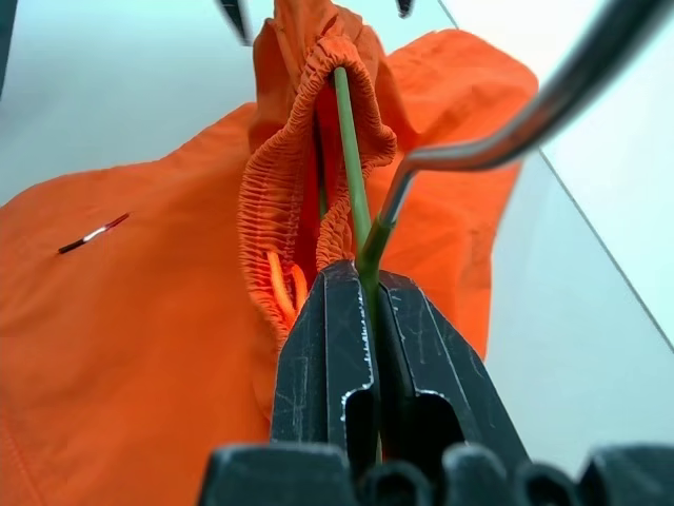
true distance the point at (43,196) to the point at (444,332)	23.2 cm
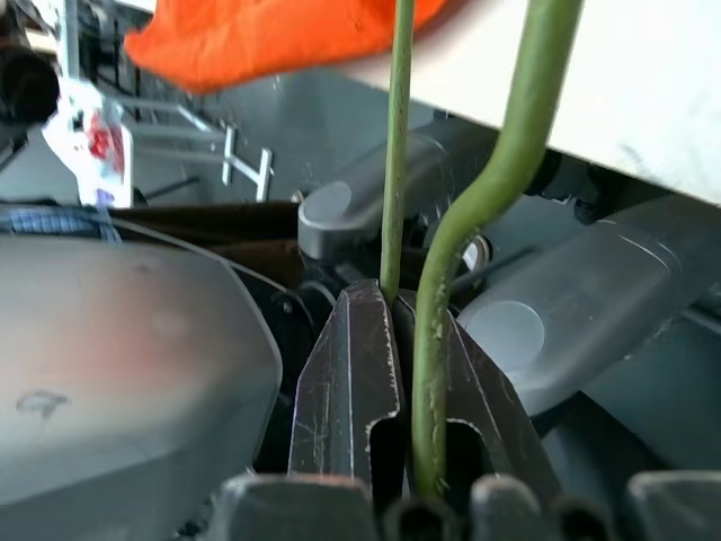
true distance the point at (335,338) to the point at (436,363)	1.8 cm
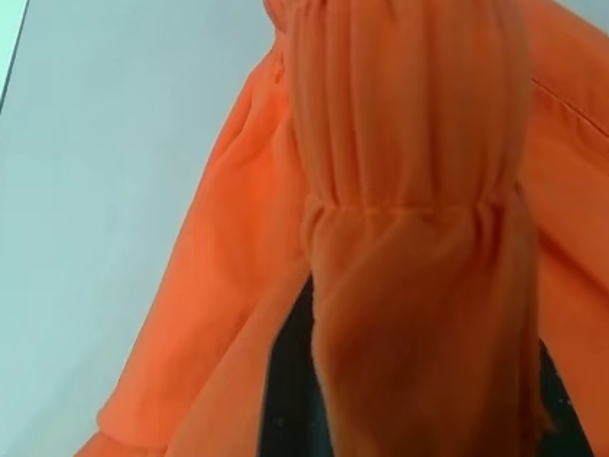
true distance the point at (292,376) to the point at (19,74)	31.3 cm
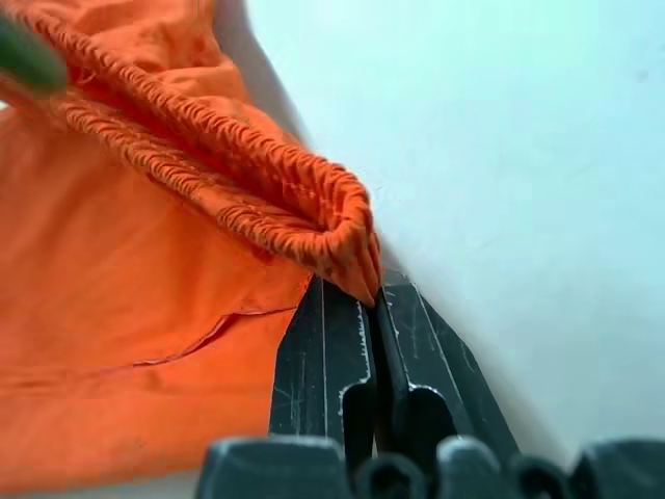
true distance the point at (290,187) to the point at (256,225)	1.1 cm
